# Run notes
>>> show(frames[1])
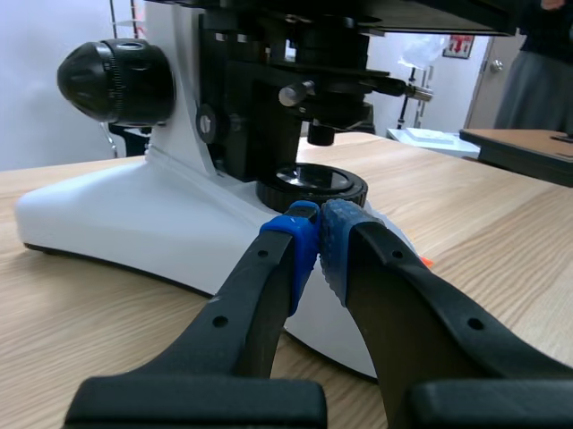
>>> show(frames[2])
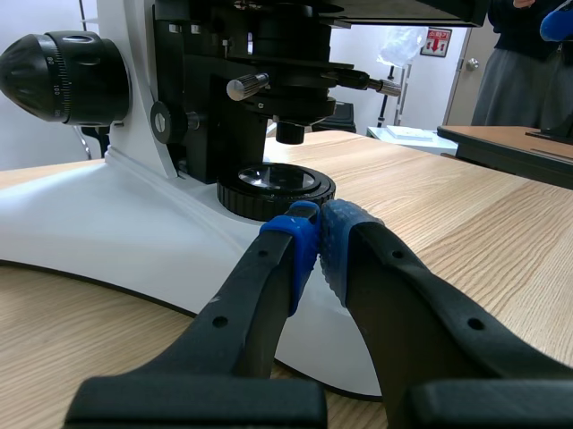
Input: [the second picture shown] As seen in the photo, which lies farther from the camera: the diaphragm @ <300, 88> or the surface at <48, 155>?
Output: The surface at <48, 155>
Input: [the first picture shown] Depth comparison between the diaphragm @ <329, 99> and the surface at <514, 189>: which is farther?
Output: The surface at <514, 189>
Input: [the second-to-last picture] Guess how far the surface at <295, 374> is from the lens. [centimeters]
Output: 18.1 cm
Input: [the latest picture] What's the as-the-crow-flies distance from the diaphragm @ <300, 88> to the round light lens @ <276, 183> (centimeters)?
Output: 4.9 cm
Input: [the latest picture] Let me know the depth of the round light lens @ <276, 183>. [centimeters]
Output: 18.4 cm
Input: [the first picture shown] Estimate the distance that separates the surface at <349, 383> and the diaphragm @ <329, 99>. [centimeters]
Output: 14.4 cm
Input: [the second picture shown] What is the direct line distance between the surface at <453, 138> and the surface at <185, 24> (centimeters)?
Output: 96.3 cm
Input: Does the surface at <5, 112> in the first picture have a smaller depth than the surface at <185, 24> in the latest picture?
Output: No
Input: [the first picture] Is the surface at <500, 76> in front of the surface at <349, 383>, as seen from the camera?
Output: No
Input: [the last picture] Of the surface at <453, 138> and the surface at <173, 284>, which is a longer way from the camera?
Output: The surface at <453, 138>
